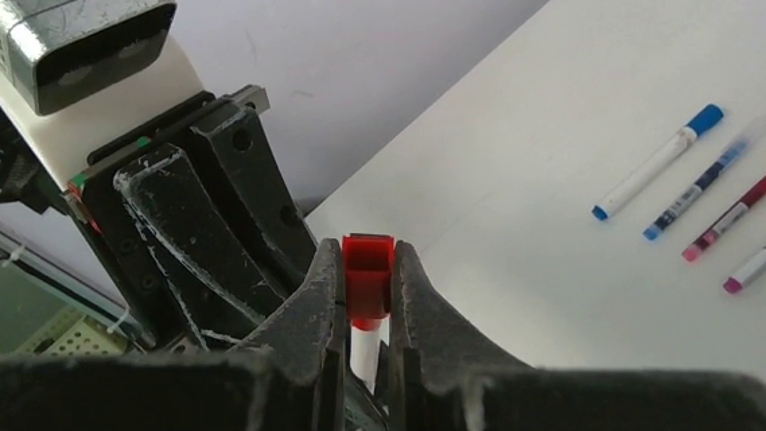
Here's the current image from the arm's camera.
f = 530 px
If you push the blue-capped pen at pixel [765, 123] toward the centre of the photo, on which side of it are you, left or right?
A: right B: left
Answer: A
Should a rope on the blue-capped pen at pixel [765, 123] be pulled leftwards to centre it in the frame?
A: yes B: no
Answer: A
